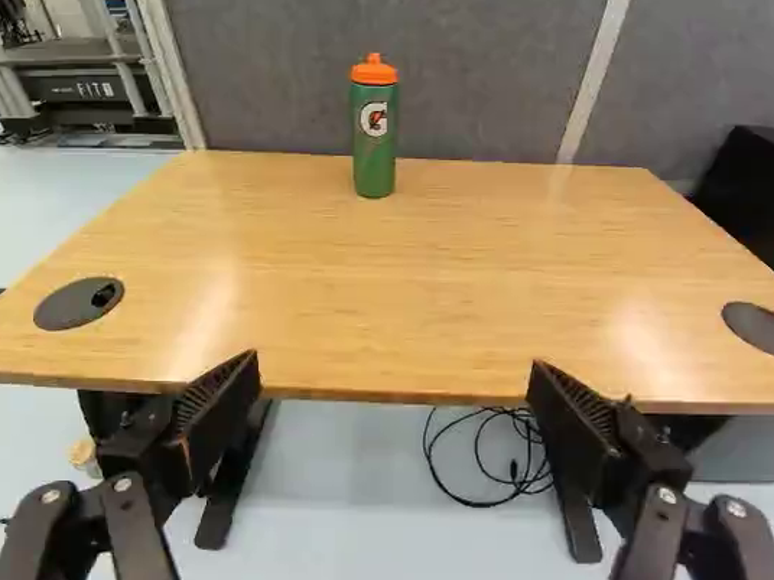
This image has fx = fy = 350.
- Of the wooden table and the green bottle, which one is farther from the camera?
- The green bottle.
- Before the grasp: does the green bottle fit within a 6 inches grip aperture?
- Yes.
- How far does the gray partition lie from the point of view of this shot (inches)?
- 25.0 inches.
